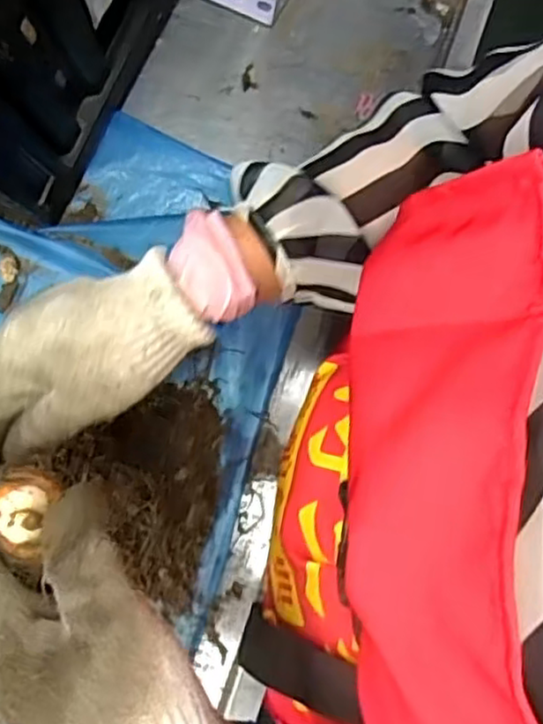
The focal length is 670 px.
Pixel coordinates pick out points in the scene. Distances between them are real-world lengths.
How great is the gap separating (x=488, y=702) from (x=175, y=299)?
200 millimetres

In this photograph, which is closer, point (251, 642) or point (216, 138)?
point (251, 642)

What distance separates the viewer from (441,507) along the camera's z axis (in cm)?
22.2

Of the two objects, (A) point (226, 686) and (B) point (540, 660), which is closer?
(B) point (540, 660)

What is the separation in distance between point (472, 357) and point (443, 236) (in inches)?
2.05

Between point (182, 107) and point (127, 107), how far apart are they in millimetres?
44

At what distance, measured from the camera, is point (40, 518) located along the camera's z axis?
26.8cm

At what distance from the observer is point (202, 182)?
19.14 inches

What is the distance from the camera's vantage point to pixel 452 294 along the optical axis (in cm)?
24.9

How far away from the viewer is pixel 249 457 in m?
0.463

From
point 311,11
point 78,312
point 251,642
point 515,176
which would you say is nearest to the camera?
point 515,176

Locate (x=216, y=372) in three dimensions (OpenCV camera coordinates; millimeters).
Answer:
(-41, 6, 481)

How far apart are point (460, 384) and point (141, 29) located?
375 millimetres

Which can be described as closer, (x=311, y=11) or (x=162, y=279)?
(x=162, y=279)

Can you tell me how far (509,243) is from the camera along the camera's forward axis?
0.755ft

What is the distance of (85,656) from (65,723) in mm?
23

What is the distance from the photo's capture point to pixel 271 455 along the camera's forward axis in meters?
0.482

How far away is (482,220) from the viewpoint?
0.242 m

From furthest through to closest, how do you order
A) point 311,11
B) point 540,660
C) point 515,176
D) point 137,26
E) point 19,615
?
point 311,11
point 137,26
point 19,615
point 515,176
point 540,660

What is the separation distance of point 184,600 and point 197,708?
18.2cm

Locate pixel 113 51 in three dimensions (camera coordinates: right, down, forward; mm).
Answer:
(-111, -219, 441)

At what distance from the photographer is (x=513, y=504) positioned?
0.204 meters

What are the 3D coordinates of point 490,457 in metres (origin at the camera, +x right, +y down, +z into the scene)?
(0.064, 0.027, 0.211)
